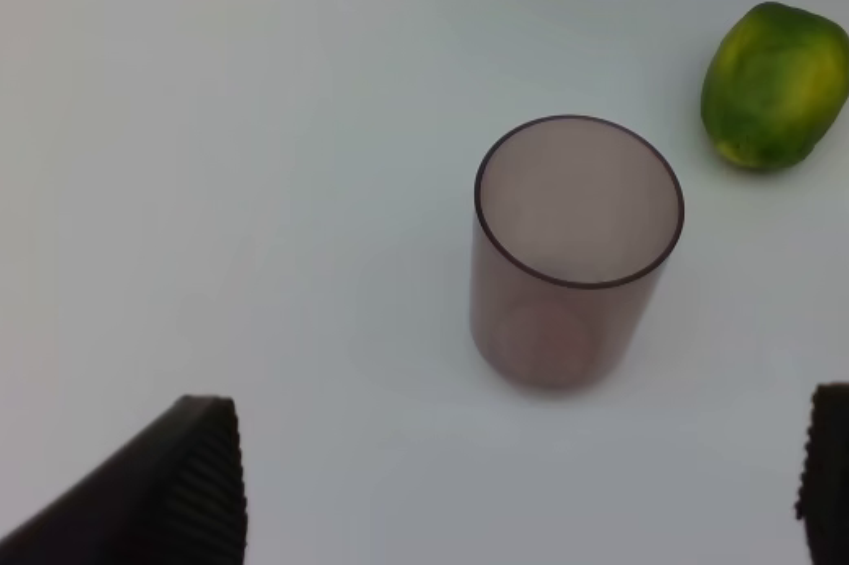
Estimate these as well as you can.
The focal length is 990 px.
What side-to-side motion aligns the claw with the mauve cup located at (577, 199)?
right: 2.8cm
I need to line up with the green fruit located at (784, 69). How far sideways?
right: 12.2cm
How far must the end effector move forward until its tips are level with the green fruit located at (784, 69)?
~31.1cm
